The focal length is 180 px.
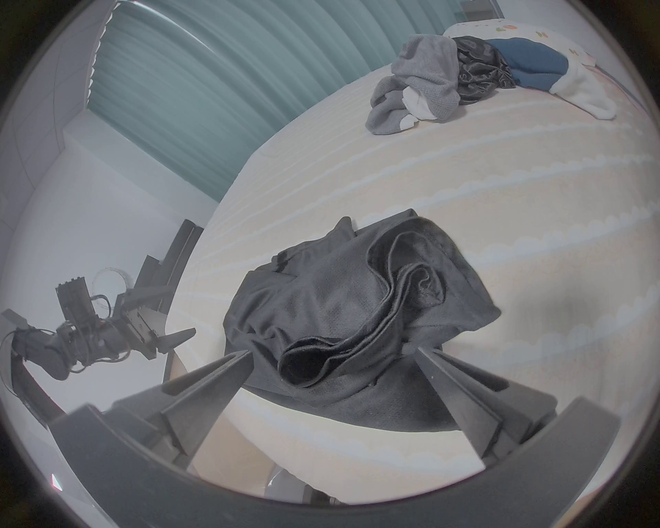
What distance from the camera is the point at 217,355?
0.277 m

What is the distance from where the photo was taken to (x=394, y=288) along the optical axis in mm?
127

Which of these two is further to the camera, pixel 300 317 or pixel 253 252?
pixel 253 252

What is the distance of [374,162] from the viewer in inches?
9.89

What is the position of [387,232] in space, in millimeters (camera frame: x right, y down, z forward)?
(47, -26, 140)

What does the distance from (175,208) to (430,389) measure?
2.783 metres

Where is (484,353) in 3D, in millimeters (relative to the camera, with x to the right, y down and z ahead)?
(108, 62, 92)

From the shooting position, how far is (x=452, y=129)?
0.187 meters

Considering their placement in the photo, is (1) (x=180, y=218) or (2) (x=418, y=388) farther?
(1) (x=180, y=218)

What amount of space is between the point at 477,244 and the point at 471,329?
2.81 inches

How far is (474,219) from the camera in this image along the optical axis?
0.133 metres

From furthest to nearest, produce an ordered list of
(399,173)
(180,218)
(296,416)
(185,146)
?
(180,218)
(185,146)
(399,173)
(296,416)

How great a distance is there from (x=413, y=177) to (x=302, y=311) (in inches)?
7.94

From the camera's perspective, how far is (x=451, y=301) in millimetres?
115

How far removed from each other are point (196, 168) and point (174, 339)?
95.98 inches

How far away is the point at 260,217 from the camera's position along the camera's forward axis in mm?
425

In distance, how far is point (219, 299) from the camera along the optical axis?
37.3 cm

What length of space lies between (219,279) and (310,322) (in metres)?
0.380

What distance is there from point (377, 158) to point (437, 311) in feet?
0.792

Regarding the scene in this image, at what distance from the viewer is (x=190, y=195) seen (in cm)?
195.1

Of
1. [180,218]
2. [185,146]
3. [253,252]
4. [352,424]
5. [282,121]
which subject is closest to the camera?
[352,424]

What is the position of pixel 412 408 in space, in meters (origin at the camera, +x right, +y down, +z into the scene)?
(0.056, 0.098, 0.094)

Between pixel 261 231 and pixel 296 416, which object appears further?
pixel 261 231
